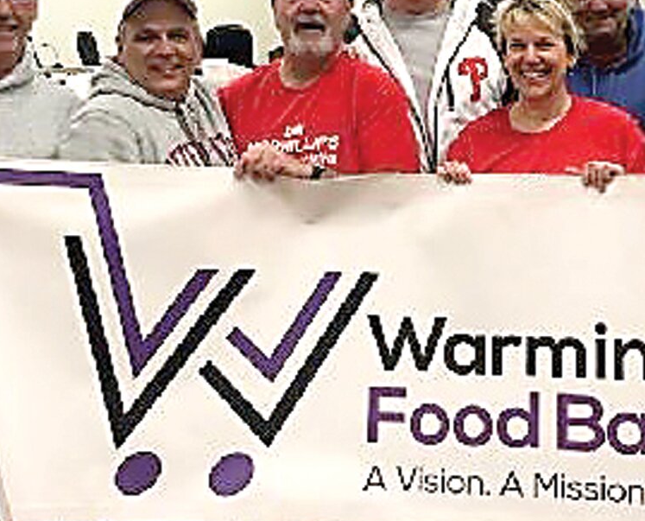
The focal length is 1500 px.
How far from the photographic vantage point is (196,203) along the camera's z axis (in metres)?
2.64

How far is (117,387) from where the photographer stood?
267 centimetres

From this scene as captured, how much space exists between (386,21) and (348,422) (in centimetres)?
94

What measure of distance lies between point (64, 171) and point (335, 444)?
67 cm

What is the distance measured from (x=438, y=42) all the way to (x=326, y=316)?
2.46ft

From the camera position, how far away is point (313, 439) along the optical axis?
2666 mm

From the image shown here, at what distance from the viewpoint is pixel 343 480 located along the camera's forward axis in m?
2.66

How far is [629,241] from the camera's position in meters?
2.57

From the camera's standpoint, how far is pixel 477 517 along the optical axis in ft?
8.64

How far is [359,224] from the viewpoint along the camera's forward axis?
2.65m

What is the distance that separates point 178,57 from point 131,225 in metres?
0.32

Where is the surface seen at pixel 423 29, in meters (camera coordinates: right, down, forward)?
(0.21, -0.48, 3.13)

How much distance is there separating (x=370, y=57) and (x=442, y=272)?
651 mm

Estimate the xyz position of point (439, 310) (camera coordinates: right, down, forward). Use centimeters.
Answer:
(20, 9, 263)

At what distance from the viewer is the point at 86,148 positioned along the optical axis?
8.81 feet

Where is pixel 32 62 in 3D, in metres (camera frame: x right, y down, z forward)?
(-0.51, -0.35, 2.67)

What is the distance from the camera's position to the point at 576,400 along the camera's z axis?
102 inches

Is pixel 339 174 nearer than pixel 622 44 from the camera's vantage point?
Yes

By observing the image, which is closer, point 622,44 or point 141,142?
point 141,142

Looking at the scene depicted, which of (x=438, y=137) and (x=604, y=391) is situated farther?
(x=438, y=137)

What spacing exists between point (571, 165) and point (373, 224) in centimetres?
38
